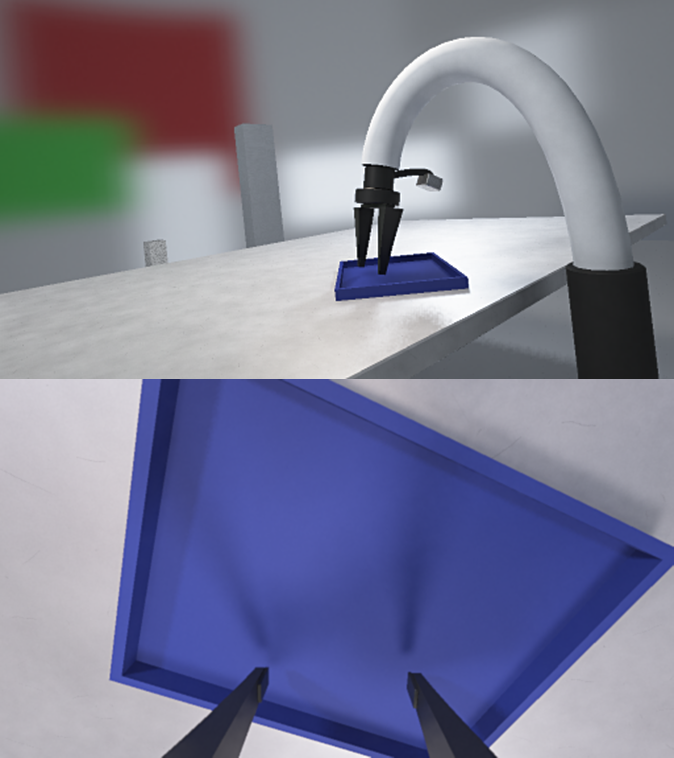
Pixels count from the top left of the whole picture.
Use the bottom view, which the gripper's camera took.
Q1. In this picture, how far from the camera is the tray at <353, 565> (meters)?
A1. 0.154 meters or so.

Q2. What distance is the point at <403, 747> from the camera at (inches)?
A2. Somewhere near 8.3 inches.

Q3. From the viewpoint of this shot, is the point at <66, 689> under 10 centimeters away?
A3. No

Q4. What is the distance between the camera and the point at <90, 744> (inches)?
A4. The depth is 9.0 inches.

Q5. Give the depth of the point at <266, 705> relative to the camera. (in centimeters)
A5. 19.5 centimeters, roughly.

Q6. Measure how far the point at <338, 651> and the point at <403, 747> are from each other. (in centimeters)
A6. Somewhere around 9.5 centimeters.

